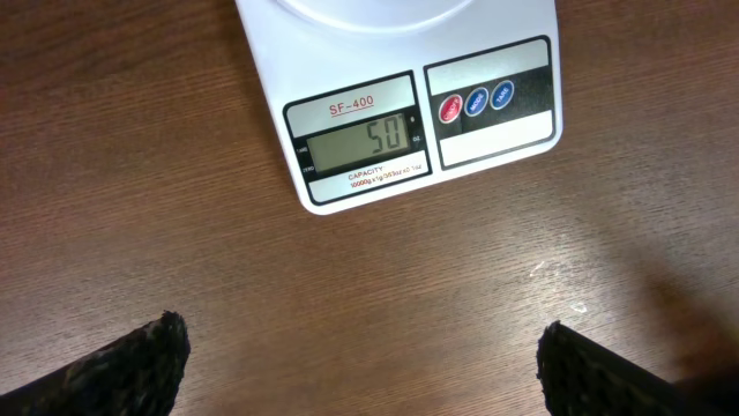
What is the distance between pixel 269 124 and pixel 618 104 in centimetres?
20.8

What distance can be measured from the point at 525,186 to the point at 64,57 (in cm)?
26.3

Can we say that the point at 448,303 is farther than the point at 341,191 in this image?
Yes

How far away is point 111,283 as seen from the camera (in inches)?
8.55

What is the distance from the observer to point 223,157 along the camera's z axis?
0.208 meters

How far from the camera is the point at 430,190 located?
0.737 ft

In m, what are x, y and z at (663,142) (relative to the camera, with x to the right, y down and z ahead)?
(0.185, -0.042, 0.234)

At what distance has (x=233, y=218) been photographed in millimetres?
216

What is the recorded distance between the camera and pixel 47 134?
0.196 m

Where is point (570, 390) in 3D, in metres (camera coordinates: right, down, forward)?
(0.045, 0.041, 0.084)

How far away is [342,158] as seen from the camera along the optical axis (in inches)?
7.78

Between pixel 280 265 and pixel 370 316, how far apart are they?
6.5 centimetres

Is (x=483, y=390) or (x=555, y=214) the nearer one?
(x=555, y=214)

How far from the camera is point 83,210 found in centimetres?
20.7

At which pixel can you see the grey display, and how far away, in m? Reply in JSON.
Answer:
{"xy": [360, 141], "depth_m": 0.196}

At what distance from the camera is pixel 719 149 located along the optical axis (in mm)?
239

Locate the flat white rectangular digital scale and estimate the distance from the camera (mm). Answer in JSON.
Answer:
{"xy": [345, 58], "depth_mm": 181}

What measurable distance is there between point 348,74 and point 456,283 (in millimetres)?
143

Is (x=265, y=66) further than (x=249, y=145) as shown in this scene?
No
